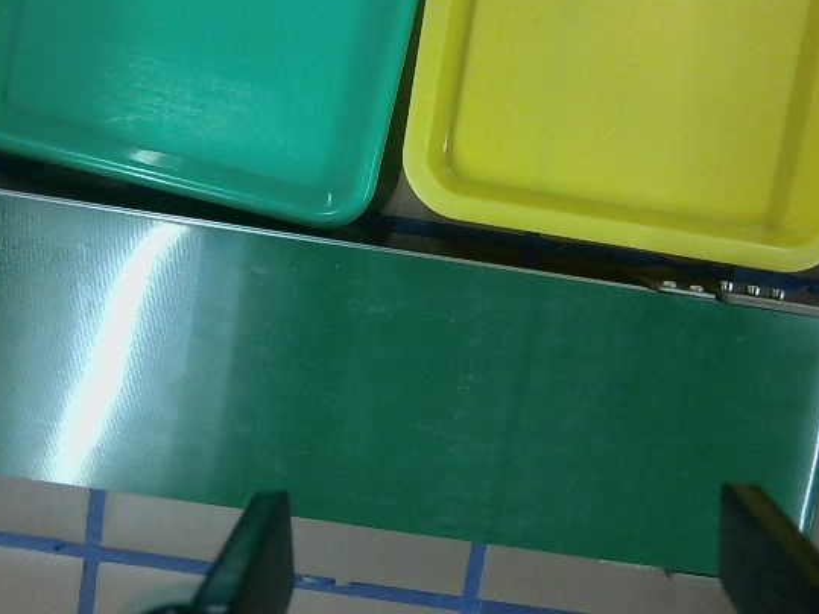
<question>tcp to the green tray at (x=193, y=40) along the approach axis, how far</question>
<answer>For the fingertips to be even with the green tray at (x=193, y=40), the arm must advance 0.280 meters.</answer>
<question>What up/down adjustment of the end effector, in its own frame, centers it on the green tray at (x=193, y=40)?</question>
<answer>The TCP, moving up or down in the gripper frame to center on the green tray at (x=193, y=40), needs to go 0.153 meters up.</answer>
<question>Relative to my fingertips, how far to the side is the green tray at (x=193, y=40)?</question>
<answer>Laterally, the green tray at (x=193, y=40) lies away from the gripper tips by 0.165 meters to the left.</answer>
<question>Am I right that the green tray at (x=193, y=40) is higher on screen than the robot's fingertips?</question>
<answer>Yes.</answer>
